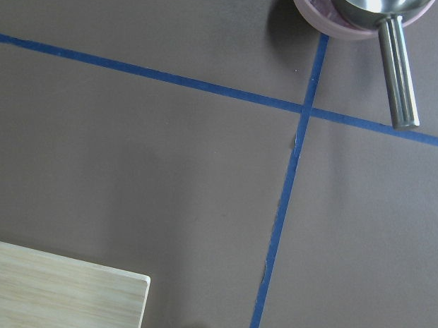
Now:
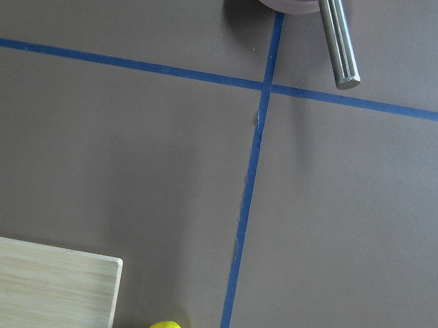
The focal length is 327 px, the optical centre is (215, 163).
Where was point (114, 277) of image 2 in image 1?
[142, 296]
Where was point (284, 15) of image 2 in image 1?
[329, 37]
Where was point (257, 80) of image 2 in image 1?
[297, 102]
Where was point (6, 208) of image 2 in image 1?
[33, 219]
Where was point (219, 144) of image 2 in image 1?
[254, 166]
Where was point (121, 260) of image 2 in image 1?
[149, 278]
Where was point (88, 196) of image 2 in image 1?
[118, 211]
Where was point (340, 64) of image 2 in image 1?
[399, 106]
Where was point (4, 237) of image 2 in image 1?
[30, 248]
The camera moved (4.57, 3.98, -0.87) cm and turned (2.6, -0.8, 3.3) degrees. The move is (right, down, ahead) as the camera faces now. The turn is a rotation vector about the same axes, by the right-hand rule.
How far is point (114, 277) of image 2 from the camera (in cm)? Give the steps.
Match in image 1: (142, 296)
Lens distortion: small
With the camera's turn undone = (142, 296) rotated by (-2.6, 0.8, -3.3) degrees = (154, 317)
Parallax in x = 154 - 114 = 40 px
Pixels from centre = 154 - 215 = -61 px
Depth = (focal length × move right - pixels from centre × move ahead) / parallax = (327 × 4.57 - (-61) × (-0.87)) / 40 = (1494.39 - 53.07) / 40 = 1441.32 / 40 = 36.0 cm
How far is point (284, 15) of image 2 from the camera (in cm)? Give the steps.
Match in image 1: (329, 37)
Lens distortion: small
With the camera's turn undone = (329, 37) rotated by (-2.6, 0.8, -3.3) degrees = (325, 47)
Parallax in x = 325 - 284 = 41 px
Pixels from centre = 325 - 215 = 110 px
Depth = (focal length × move right - pixels from centre × move ahead) / parallax = (327 × 4.57 - 110 × (-0.87)) / 41 = (1494.39 - (-95.7)) / 41 = 1590.09 / 41 = 38.8 cm
